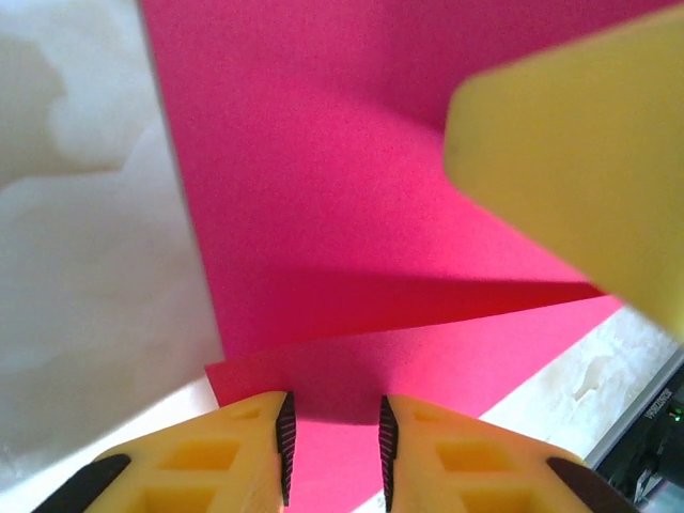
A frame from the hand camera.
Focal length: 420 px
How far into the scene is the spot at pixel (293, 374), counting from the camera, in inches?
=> 4.3 inches.
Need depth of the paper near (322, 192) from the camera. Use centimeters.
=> 9.9 centimeters.
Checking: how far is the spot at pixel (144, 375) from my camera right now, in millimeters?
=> 95 millimeters.
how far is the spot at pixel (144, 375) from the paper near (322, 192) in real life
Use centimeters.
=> 5.9 centimeters.
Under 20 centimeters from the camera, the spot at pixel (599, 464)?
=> No.
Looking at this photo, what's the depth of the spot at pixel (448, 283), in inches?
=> 4.7 inches.
